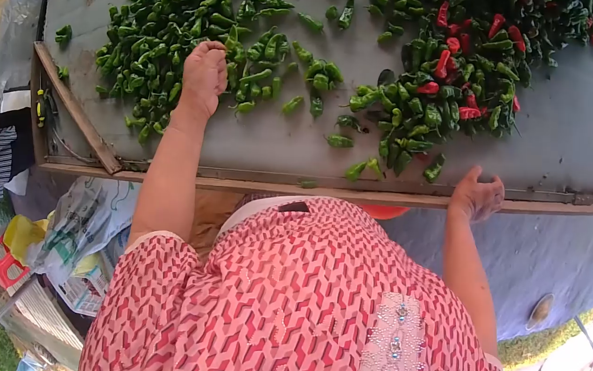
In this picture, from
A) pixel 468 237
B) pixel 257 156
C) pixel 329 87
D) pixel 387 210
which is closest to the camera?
pixel 468 237

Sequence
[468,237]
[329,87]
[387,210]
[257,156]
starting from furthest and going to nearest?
[387,210] > [257,156] > [329,87] > [468,237]

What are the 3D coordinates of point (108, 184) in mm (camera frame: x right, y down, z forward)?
(-809, 4, 1046)

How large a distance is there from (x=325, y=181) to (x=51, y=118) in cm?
87.2

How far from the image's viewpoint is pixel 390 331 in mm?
200

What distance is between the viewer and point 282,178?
0.58 meters

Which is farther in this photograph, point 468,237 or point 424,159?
point 424,159

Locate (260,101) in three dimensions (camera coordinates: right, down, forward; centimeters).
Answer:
(-6.9, -16.3, 53.7)

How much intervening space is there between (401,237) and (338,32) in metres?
1.21

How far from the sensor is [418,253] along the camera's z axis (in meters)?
1.56

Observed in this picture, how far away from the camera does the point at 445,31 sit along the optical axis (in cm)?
42.7

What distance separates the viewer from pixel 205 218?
1163 mm

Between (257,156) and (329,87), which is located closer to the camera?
(329,87)

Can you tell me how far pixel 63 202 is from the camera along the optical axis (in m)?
1.01

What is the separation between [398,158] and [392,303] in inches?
14.21

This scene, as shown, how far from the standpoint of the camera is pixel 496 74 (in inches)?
17.21

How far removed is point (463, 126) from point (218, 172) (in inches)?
20.40

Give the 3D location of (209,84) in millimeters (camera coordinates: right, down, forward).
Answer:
(-132, -153, 402)

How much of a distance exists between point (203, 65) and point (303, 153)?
0.26 meters

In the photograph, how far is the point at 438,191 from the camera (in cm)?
54.2

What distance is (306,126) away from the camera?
1.778 feet

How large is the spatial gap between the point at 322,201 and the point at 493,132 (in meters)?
0.38
